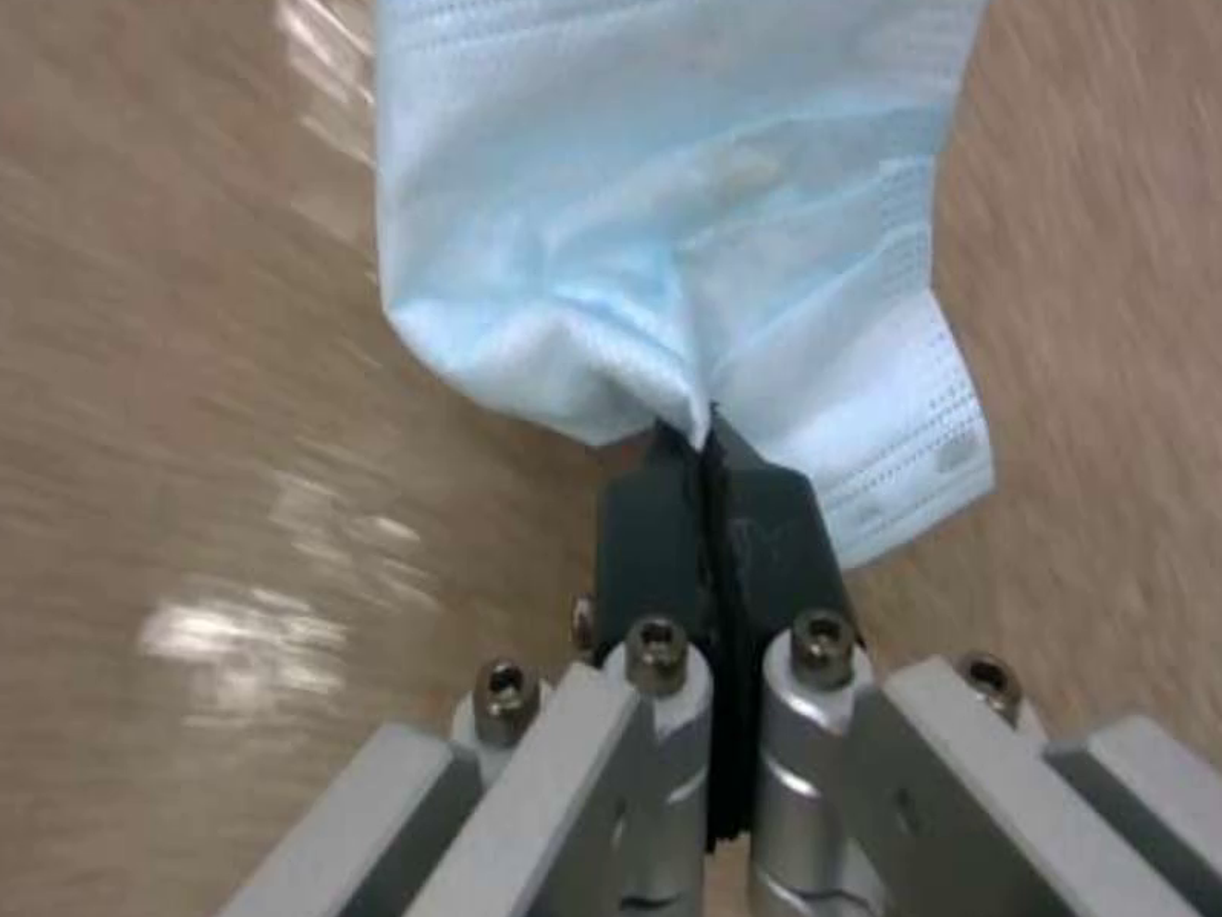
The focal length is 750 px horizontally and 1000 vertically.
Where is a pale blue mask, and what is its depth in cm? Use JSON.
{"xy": [665, 118], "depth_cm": 13.6}
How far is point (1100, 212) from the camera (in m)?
0.230
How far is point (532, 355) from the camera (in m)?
0.140
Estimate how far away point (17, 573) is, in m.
0.143
